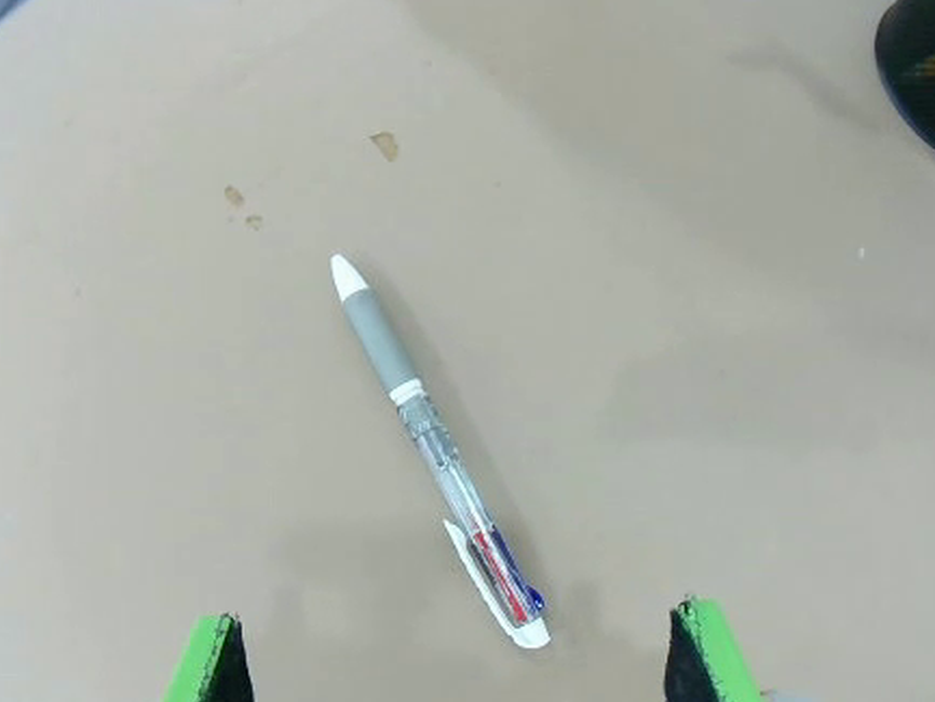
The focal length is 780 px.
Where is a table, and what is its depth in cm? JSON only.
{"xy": [65, 316], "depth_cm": 27.5}
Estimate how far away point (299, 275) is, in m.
0.26
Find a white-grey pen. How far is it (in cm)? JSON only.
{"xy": [428, 450], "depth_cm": 24.2}
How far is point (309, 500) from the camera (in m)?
0.25
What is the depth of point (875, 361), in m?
0.23
